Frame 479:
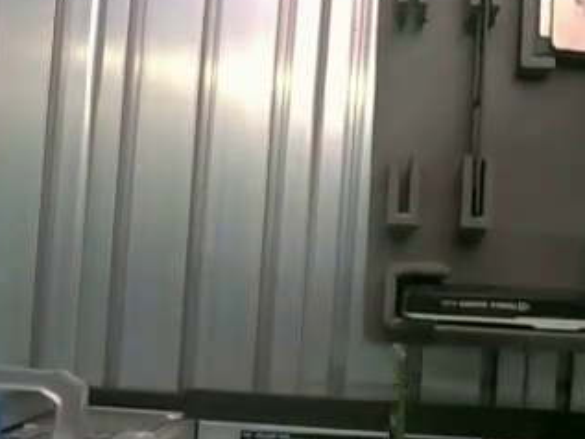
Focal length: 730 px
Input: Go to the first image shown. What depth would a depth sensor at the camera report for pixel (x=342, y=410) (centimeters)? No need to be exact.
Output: 36 centimetres.
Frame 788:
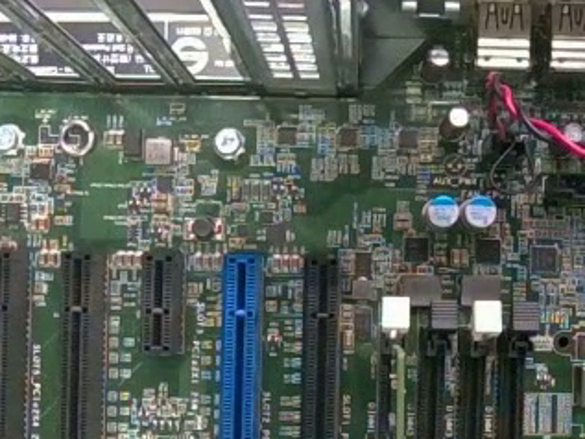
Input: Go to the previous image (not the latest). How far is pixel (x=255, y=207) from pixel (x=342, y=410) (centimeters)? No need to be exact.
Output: 12 centimetres.
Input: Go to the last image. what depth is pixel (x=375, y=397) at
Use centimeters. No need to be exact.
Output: 18 centimetres.
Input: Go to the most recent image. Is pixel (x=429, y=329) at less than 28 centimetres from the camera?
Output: Yes.
